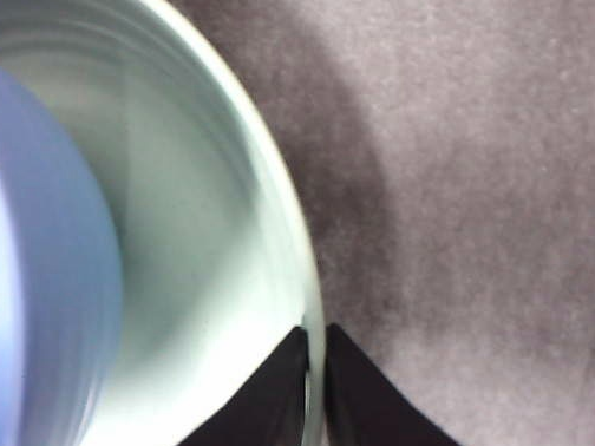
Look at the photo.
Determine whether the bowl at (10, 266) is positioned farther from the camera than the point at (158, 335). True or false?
false
